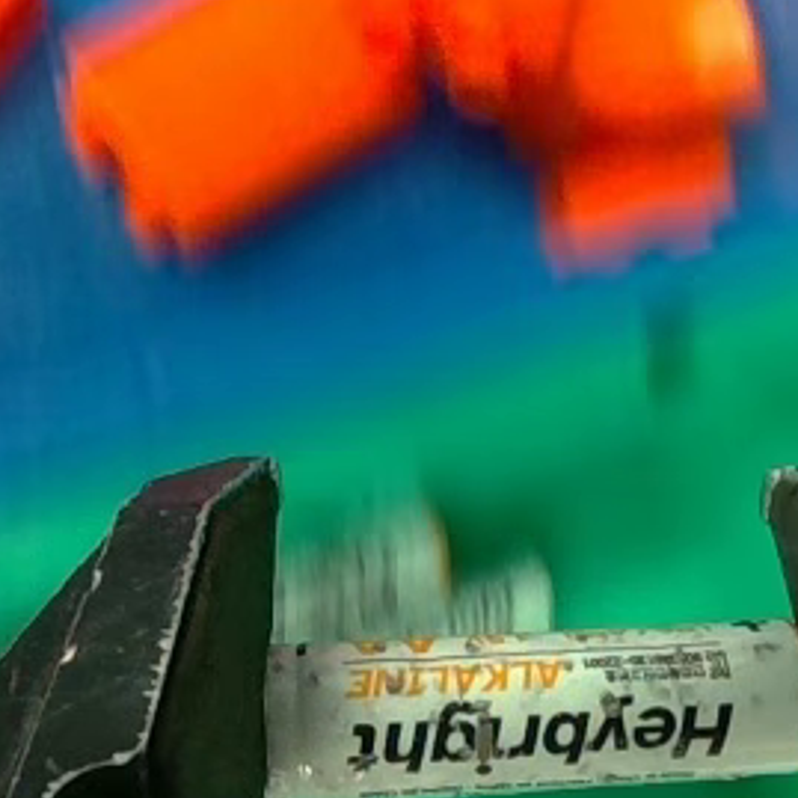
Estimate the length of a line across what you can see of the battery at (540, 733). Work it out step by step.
True span ≈ 1.3 cm
Opposite edges: (536, 635), (543, 789)
Span in the image = √((543 − 536)² + (789 − 635)²) = 154 px
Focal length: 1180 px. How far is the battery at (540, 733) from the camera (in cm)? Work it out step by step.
Distance = focal length × true span ÷ span in the image = 1180 × 1.3 ÷ 154 = 10.0 cm
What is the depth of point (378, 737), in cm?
10.0
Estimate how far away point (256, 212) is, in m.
0.178
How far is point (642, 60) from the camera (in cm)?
17.3
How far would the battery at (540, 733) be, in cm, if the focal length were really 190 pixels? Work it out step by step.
Distance = focal length × true span ÷ span in the image = 190 × 1.3 ÷ 154 = 1.6 cm
